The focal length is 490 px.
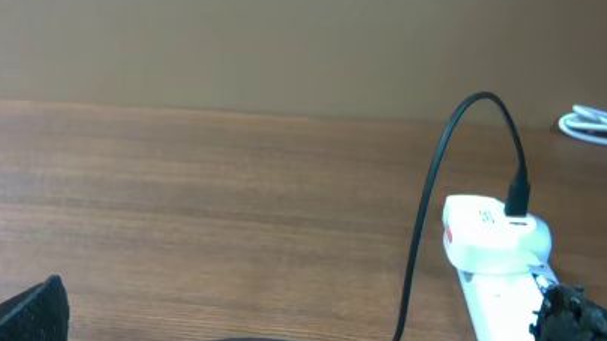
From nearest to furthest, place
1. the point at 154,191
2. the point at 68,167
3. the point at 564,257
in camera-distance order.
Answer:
the point at 564,257 → the point at 154,191 → the point at 68,167

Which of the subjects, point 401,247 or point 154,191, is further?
point 154,191

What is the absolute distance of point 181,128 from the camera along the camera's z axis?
1.942 feet

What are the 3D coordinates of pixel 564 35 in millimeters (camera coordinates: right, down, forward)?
(317, -164, 578)

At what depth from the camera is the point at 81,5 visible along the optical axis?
0.583 metres

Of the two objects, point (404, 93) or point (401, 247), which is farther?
point (404, 93)

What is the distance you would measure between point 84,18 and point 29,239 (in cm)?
31.4

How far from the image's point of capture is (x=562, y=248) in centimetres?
42.3

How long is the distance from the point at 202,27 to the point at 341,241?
332 millimetres

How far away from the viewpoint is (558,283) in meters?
0.355

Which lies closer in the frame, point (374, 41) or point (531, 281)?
point (531, 281)

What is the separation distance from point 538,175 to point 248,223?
1.056 ft

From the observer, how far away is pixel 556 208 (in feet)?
1.564

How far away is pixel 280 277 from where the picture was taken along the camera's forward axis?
1.239 ft

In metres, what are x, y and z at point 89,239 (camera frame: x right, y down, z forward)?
(-0.176, 0.056, 0.405)

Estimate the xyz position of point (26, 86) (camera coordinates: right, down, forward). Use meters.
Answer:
(-0.372, -0.113, 0.643)

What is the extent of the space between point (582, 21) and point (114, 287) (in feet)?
1.897

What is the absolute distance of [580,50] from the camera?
58.7 cm

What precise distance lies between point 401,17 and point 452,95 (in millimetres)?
125

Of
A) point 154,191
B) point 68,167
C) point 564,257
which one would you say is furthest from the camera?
point 68,167

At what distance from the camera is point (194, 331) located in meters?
0.329

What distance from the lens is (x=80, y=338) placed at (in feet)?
1.052

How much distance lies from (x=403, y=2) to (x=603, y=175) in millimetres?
296
